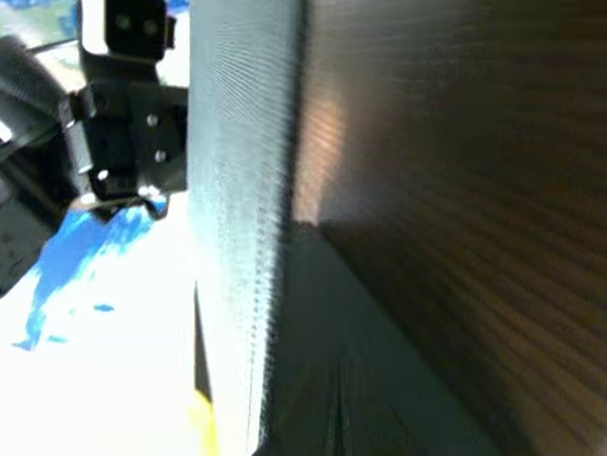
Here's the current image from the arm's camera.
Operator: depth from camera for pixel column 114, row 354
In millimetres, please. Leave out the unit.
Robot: 1138
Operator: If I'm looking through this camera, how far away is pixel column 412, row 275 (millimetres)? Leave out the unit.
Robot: 170
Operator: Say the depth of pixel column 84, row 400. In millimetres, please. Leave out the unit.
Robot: 1097
